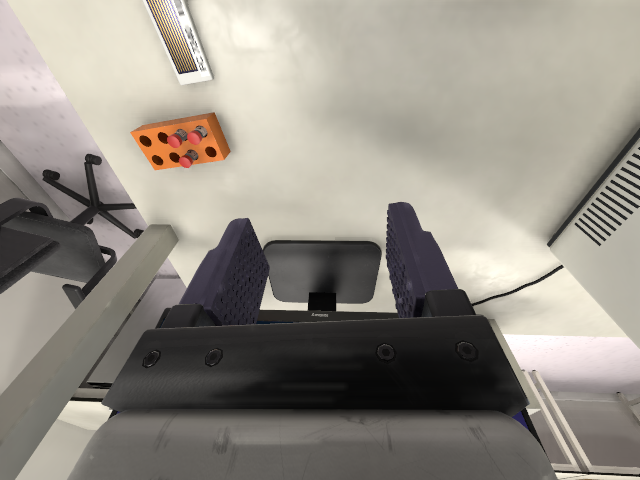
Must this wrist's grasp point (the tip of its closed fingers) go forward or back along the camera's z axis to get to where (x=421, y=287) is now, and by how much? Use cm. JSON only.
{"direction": "back", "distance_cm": 5.3}

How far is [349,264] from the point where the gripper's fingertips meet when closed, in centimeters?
36.0

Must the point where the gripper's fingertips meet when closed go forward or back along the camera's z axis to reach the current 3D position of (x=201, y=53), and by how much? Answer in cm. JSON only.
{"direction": "forward", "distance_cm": 14.0}

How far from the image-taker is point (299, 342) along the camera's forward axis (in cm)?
6.3

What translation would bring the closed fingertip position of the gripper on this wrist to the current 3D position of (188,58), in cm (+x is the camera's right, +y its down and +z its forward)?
(-14.6, -20.0, 14.3)

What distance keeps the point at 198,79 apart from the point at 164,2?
0.215ft

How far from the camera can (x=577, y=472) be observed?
2239mm

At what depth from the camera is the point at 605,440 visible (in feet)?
9.717

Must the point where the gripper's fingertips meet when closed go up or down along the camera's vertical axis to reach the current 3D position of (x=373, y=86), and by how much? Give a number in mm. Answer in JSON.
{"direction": "up", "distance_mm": 180}

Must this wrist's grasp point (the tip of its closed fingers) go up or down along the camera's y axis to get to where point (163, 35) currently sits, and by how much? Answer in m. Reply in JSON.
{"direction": "up", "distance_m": 0.215}

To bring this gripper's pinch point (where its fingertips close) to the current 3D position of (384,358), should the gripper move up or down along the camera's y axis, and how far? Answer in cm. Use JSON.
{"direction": "down", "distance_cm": 2.8}

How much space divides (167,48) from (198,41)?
0.036 metres

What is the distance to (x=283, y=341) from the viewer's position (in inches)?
2.53

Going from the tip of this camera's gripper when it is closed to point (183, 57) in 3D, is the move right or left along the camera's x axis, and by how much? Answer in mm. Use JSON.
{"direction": "left", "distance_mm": 151}

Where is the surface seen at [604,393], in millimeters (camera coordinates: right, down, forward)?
(3781, 2040, 3308)

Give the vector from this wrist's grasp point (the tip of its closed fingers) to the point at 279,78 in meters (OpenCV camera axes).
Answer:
(-0.048, -0.188, 0.160)

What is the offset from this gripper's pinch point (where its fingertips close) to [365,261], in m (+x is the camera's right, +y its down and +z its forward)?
(0.086, 0.041, 0.344)

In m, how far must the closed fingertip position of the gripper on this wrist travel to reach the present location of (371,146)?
0.254

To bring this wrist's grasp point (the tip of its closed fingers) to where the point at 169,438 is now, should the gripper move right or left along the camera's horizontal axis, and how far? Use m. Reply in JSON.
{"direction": "left", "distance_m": 0.032}

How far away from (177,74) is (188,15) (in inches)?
2.32
